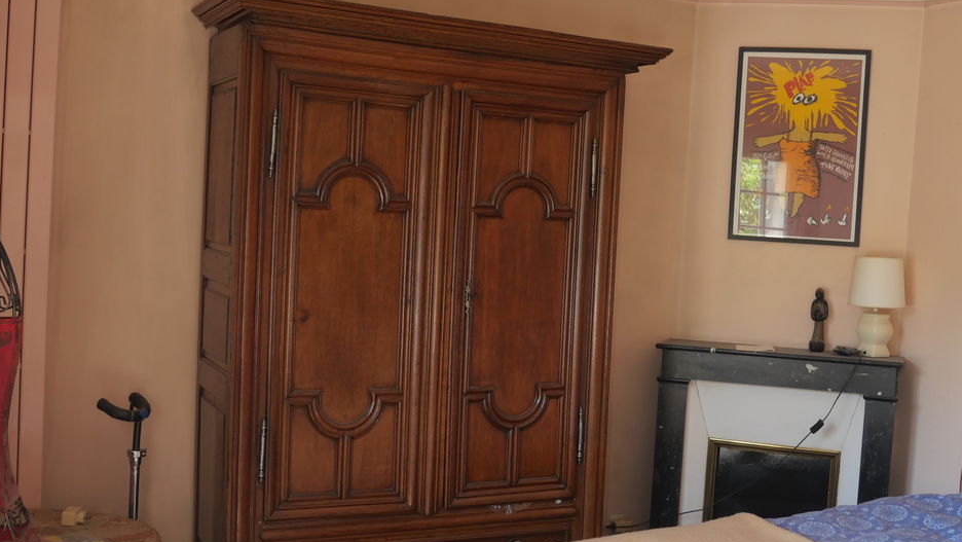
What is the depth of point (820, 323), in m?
4.71
